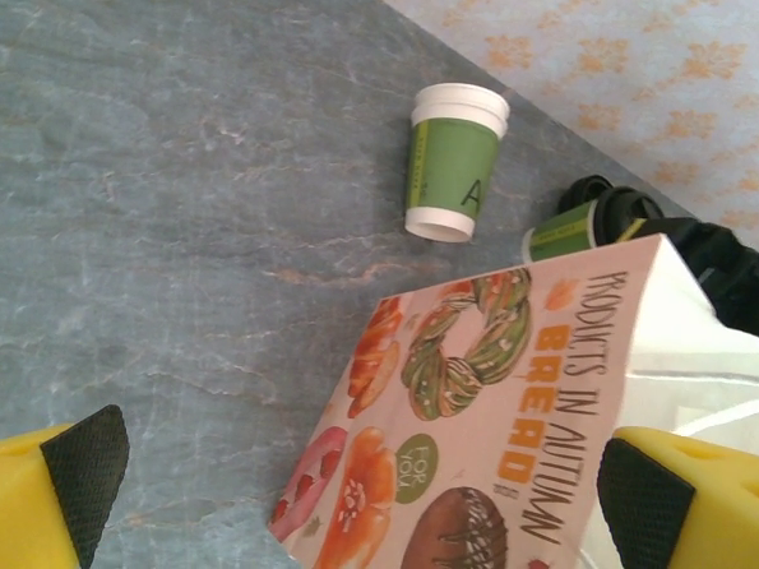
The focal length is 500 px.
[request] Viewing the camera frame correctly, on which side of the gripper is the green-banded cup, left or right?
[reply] Right
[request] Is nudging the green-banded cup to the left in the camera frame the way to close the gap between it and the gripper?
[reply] Yes
